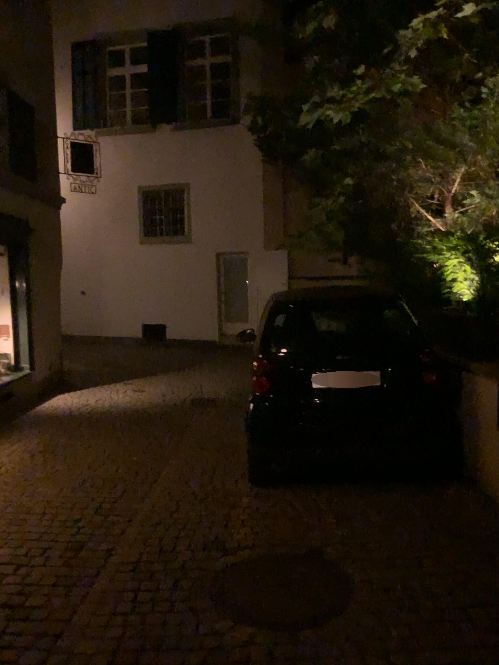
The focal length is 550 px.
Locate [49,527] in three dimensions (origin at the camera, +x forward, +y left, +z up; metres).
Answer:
(3.67, 1.32, -1.34)

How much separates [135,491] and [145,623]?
1.74 metres

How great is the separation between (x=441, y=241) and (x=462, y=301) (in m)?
0.52

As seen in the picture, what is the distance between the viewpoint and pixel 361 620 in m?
2.55

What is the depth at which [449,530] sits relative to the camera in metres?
3.38

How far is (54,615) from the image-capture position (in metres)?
2.69

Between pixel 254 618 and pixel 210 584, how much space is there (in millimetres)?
389

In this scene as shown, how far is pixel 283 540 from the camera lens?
339 cm

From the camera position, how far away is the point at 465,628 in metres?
2.44

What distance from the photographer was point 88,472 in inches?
185

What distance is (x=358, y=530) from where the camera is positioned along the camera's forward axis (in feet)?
11.3

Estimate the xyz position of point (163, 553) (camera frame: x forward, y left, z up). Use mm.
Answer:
(3281, 502, -1354)

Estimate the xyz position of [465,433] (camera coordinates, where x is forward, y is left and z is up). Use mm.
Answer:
(4336, -1700, -852)

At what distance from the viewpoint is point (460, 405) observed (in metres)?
4.48

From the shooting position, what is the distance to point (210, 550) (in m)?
3.30
